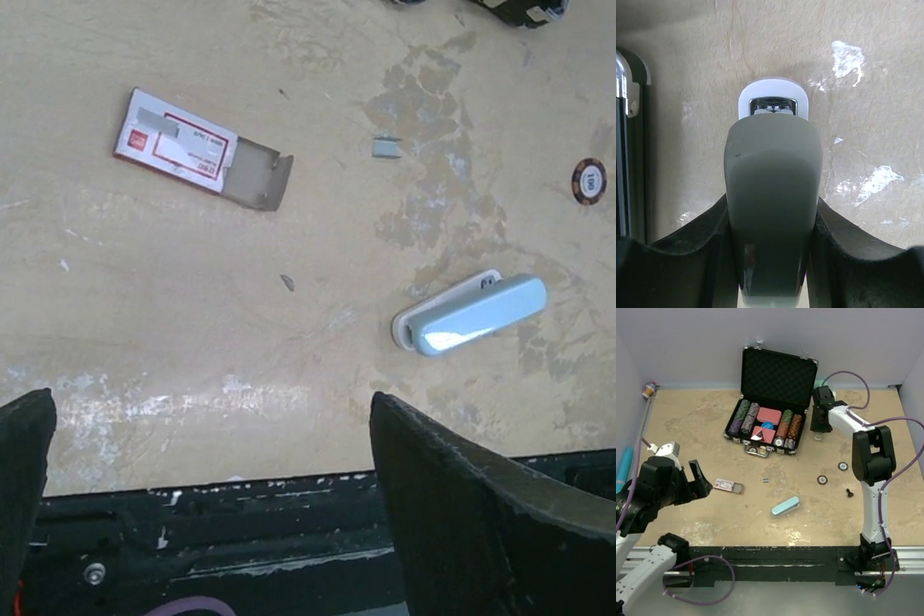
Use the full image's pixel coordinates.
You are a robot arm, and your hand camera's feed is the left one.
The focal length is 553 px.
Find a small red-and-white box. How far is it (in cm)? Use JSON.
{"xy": [184, 144], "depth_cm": 33.0}
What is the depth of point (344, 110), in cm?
38.0
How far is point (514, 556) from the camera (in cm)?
7.2
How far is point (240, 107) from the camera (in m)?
0.353
